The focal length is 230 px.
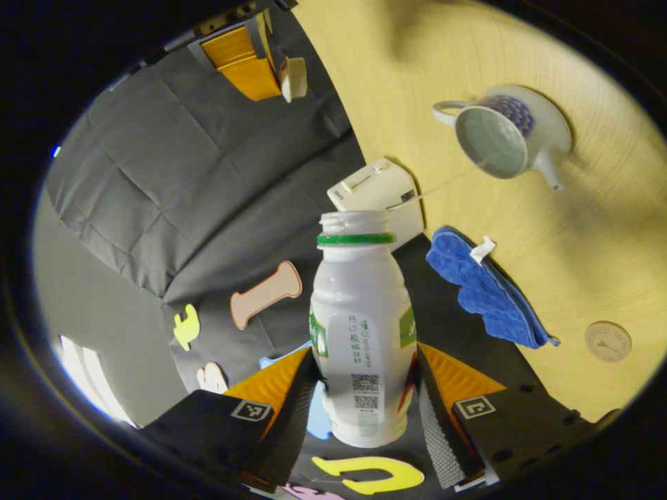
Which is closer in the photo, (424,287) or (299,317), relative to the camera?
(424,287)

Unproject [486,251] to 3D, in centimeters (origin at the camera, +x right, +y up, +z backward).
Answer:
(22.5, -0.1, -27.3)

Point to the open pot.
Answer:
[504,136]

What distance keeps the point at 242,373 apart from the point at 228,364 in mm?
73

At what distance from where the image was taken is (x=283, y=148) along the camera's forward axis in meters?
0.624

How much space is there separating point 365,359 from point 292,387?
40mm

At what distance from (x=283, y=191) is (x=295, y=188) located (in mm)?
41

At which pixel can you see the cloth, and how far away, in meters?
(485, 292), 0.304 meters

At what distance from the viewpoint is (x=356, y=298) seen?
8.9 centimetres

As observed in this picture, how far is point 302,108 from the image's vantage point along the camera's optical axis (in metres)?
0.532

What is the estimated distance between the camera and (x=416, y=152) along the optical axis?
303 millimetres

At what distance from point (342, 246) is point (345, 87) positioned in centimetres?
39.4

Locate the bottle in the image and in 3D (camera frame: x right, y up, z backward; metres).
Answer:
(362, 333), at (0.011, -0.040, -0.088)

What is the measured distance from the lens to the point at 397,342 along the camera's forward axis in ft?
0.294

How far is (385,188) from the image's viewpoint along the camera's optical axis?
0.367 metres

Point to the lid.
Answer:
(294, 76)

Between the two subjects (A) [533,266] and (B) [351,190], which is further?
(B) [351,190]

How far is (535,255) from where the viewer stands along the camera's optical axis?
19.3 centimetres

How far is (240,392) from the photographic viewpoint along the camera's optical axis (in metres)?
0.078

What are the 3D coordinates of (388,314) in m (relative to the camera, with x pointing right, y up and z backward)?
(0.023, -0.031, -0.089)

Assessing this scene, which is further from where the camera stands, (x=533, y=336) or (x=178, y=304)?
(x=178, y=304)

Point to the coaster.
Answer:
[607, 341]
